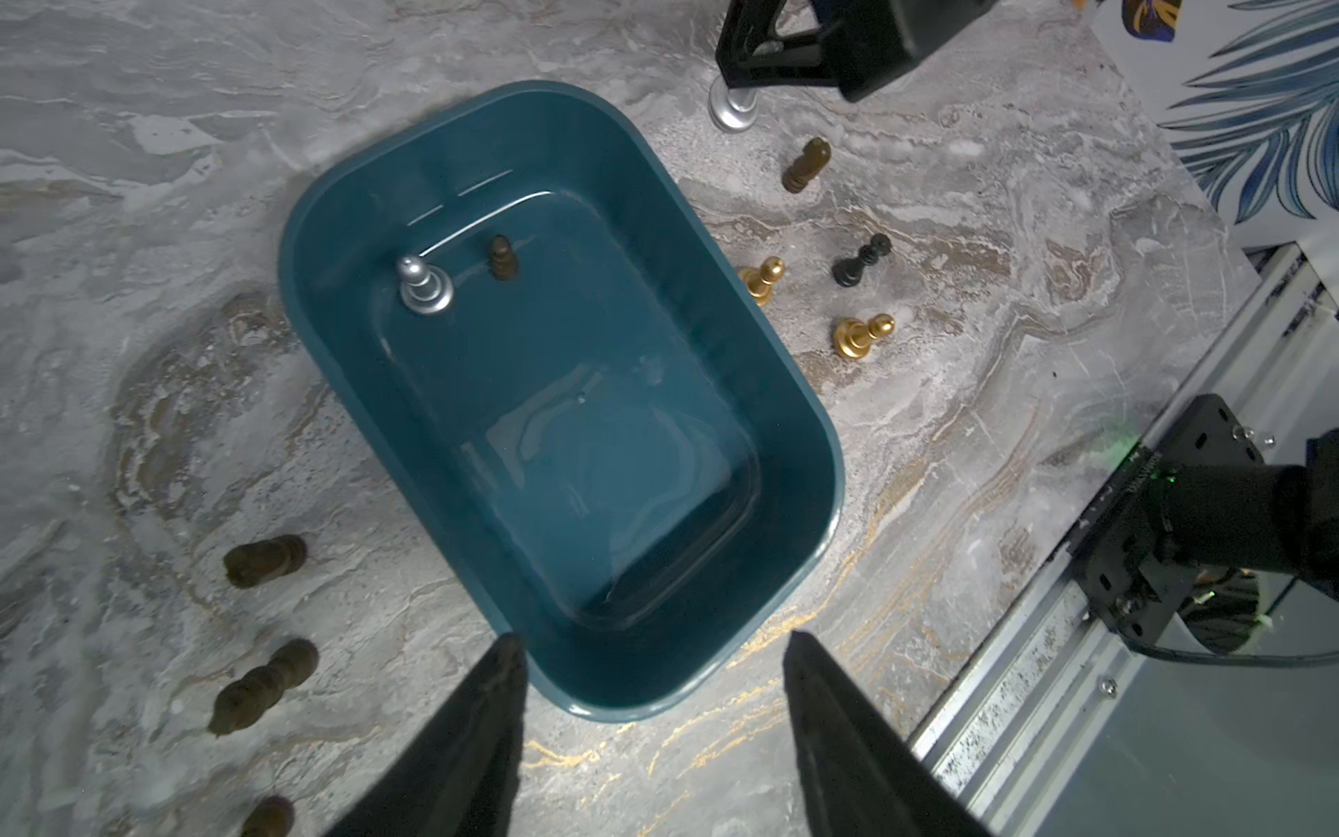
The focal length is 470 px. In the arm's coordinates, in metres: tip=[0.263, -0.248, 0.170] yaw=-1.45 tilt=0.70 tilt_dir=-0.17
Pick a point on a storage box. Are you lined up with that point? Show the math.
Storage box: pixel (825, 434)
Where the gripper would land, going straight down: (590, 560)
Error right in the picture ≈ 0.099 m
Error up in the picture ≈ 0.057 m
Picture right, in the arm's axes = (cos(yaw), sin(yaw)) = (cos(-1.45), sin(-1.45)) = (0.121, -0.993)
Picture up, in the arm's axes = (-sin(yaw), cos(yaw)) = (0.993, 0.121)
Move = error right · picture right + error up · picture up = 0.099 · (0.121, -0.993) + 0.057 · (0.993, 0.121) = (0.069, -0.091) m
Target = tip + move = (0.263, -0.248) + (0.069, -0.091) = (0.332, -0.339) m
Length of the move = √(0.069² + (-0.091)²) = 0.114 m
Lined up (within 0.02 m)? 0.114 ≥ 0.02, so no
